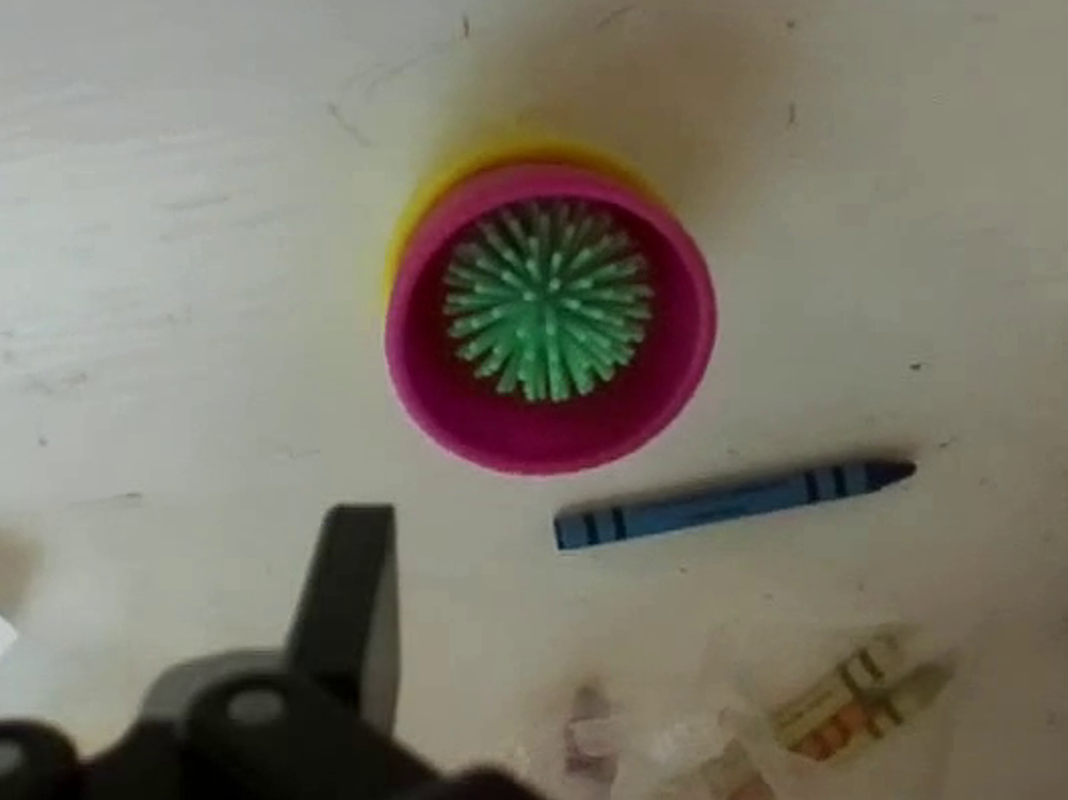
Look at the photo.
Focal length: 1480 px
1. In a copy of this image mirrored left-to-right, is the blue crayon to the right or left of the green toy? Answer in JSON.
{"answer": "left"}
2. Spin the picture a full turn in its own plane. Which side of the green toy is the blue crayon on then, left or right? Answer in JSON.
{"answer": "right"}
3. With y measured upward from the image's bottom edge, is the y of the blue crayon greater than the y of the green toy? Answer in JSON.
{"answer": "no"}
